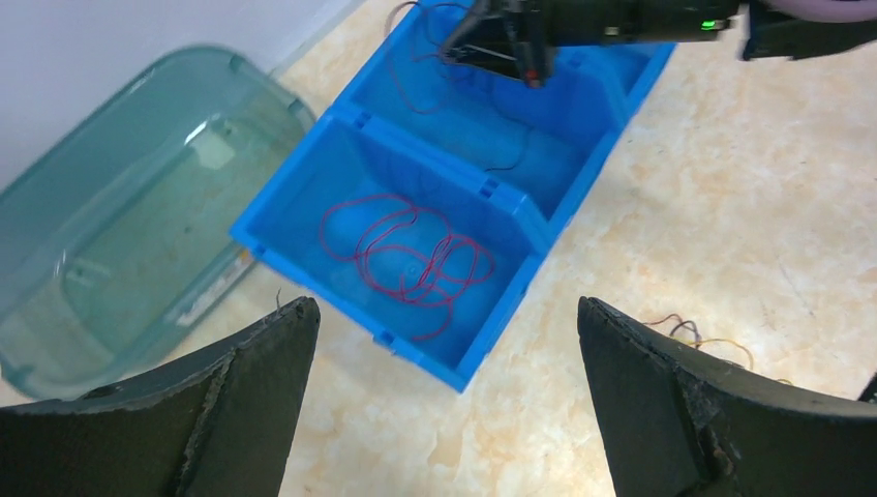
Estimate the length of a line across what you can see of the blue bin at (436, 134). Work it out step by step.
Real size ~ 24.2 cm
Edges: (349, 85), (568, 220)
Apparent size = sqrt((568 - 349)**2 + (220 - 85)**2) = 257 px
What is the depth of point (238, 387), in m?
0.093
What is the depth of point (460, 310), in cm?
45.3
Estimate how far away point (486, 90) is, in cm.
50.7
